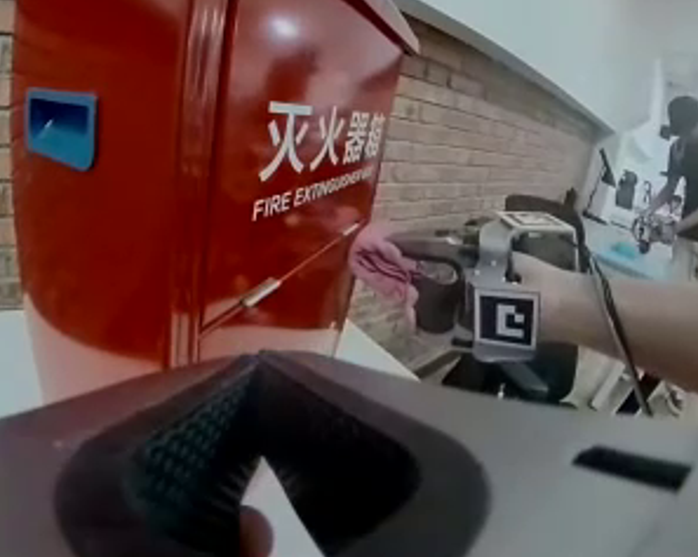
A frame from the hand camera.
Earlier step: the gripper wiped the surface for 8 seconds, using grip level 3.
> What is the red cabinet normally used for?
Storing fire extinguishers
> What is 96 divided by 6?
96 divided by 6 is 16.
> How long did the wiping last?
The wiping lasted 8 seconds.
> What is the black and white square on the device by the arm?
A fiducial marker tag
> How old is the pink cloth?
I can't tell its age from the photo.
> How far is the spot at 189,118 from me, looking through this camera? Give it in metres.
In this image, the depth of the spot at 189,118 is roughly 0.109 metres.
